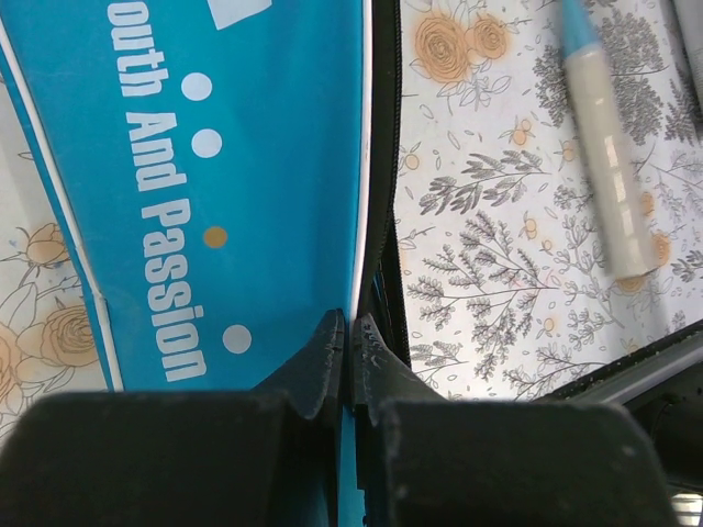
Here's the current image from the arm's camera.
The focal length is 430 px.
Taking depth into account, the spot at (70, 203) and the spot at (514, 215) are 248 mm apart.
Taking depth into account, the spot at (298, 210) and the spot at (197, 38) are 85 mm apart.
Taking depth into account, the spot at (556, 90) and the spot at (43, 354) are 344 mm apart.
